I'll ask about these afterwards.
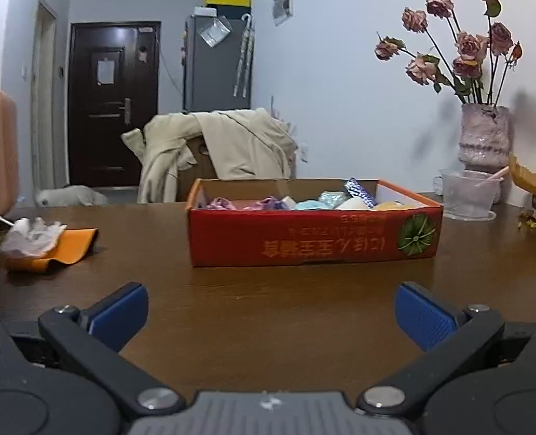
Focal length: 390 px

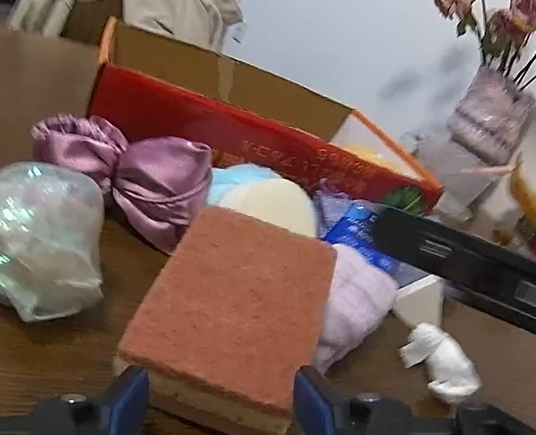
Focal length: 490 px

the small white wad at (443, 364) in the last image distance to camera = 286 millimeters
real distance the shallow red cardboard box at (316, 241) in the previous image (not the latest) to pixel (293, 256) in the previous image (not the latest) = 33 millimeters
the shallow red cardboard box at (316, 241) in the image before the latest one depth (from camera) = 463 millimeters
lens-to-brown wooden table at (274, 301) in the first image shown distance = 382 millimeters
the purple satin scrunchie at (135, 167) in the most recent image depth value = 268 millimeters
